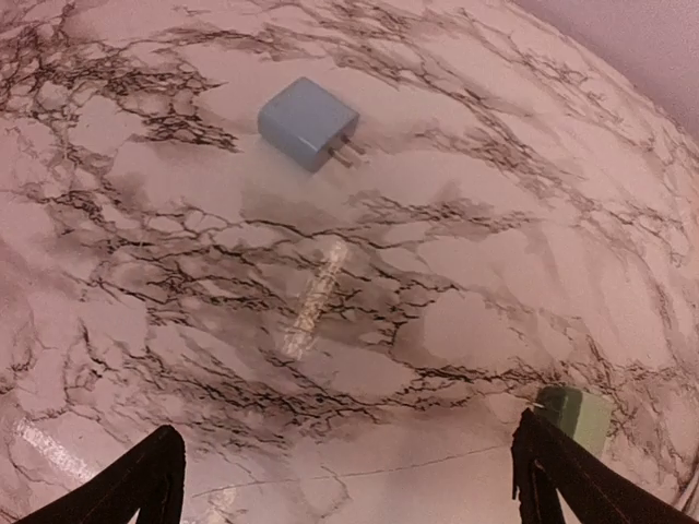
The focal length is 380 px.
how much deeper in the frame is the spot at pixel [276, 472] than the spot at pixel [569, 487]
102 millimeters.
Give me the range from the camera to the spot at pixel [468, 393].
189 millimeters.
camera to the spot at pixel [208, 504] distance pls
153 millimeters.
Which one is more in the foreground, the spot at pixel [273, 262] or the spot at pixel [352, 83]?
The spot at pixel [273, 262].
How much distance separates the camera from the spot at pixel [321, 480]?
165 millimeters.
